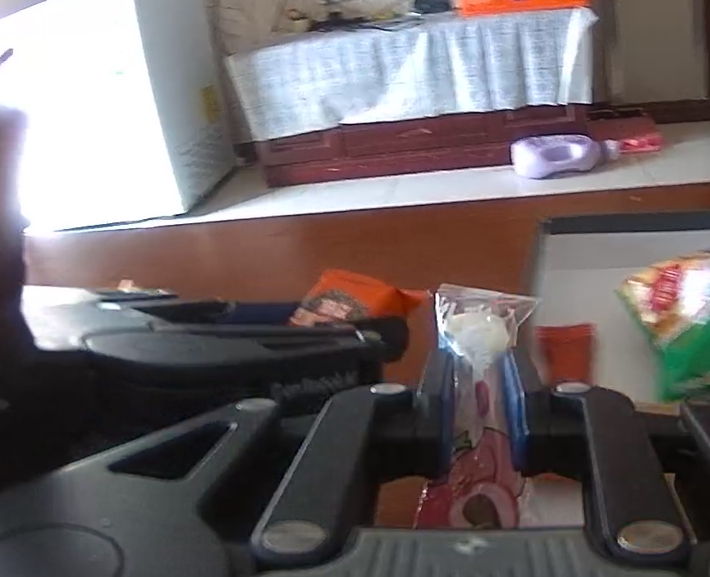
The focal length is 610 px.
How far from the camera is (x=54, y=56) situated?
1978 millimetres

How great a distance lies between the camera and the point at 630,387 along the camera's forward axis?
29.9cm

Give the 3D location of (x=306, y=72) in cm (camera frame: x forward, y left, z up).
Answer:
(201.4, 18.5, 73.6)

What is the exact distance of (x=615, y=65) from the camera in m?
2.064

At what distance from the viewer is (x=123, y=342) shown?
0.530 feet

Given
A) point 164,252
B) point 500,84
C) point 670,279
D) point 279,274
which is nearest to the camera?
point 670,279

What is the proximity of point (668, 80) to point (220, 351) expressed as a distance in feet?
7.838

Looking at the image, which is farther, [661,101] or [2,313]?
[661,101]

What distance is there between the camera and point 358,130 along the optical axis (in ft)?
6.846

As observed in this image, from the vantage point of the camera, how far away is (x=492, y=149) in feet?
6.537

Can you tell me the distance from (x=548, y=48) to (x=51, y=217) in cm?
207.6

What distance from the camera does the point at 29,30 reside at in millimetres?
1945

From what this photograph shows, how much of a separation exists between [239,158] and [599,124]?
1531 millimetres

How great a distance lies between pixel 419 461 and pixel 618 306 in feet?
1.036

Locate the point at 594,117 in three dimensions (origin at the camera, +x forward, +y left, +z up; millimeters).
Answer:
(2088, -888, 637)

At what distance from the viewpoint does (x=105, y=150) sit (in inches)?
83.81

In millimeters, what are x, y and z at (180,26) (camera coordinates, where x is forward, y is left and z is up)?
(2106, 704, 961)

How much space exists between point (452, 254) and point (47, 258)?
52.4 cm

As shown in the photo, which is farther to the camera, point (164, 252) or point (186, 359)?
point (164, 252)

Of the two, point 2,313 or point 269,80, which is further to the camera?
point 269,80

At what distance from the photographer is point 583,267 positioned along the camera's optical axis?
410mm

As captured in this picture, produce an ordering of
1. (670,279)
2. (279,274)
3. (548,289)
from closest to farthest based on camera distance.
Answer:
(670,279) < (548,289) < (279,274)

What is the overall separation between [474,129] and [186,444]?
6.601 ft
